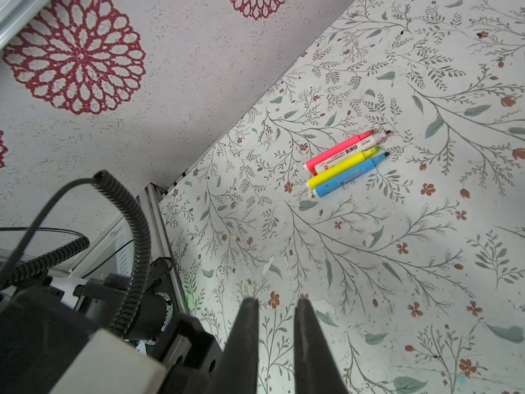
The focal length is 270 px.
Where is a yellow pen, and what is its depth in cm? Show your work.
Pixel: (361, 156)
Edge pixels: (307, 186), (379, 146)
Size in the image = sqrt((379 - 307)^2 + (186 - 146)^2) = 82 px
Real size: about 12.1 cm
Depth = focal length * real size / size in the image = 270 * 12.1 / 82 = 39.8 cm
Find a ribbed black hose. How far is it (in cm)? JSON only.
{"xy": [108, 185], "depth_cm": 14.1}
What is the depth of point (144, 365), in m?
0.072
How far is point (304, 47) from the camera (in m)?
0.705
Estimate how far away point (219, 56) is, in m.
0.603
